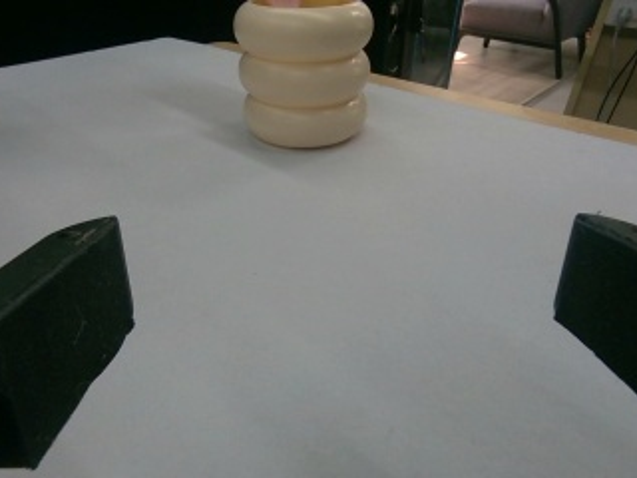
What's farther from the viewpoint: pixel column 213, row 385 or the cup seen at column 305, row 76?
cup seen at column 305, row 76
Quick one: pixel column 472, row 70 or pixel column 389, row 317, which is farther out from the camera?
pixel column 472, row 70
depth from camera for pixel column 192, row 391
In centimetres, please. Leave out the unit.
16
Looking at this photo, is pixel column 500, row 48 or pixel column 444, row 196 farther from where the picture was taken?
pixel column 500, row 48
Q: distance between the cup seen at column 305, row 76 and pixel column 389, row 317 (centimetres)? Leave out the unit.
19
